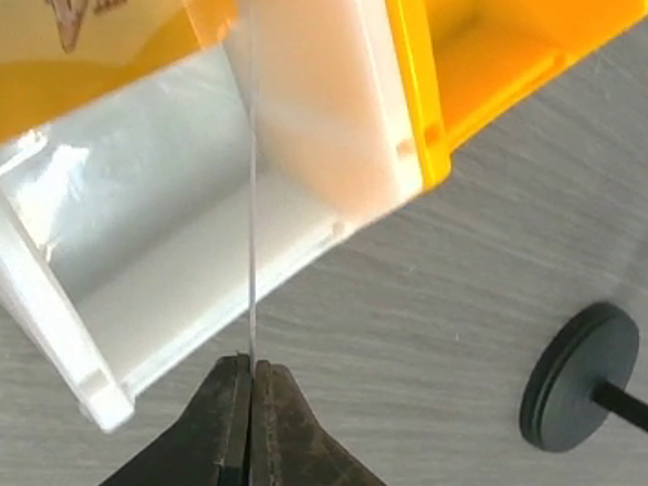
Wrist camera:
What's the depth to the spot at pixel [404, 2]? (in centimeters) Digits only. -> 21.2
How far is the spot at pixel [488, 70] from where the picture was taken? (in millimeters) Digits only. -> 323
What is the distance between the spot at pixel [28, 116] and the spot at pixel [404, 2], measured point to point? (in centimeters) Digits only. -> 10.5
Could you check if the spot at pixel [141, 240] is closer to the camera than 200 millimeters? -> nope
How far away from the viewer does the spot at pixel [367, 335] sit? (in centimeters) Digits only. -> 39.1
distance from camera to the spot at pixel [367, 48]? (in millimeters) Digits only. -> 215
